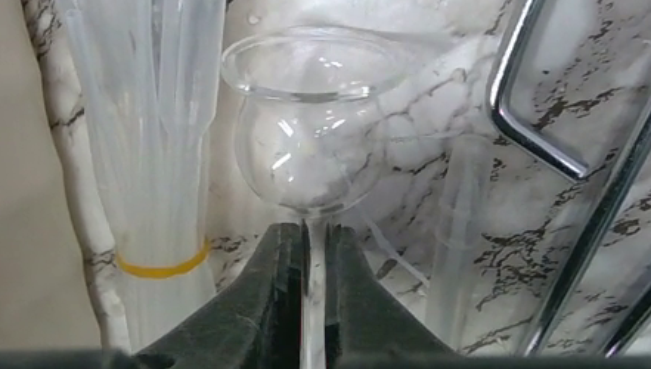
The estimated depth of the spot at pixel [505, 250] from the camera is 136 mm.
The spot at pixel [315, 135] sits 145 mm from the camera.
Of the spot at pixel [64, 135] and the spot at pixel [622, 83], the one sitting further away is the spot at pixel [64, 135].
Going straight from the spot at pixel [315, 135] to the spot at pixel [357, 25] covers 28 mm.
Seen from the camera, the spot at pixel [357, 25] lies at a depth of 130 mm.
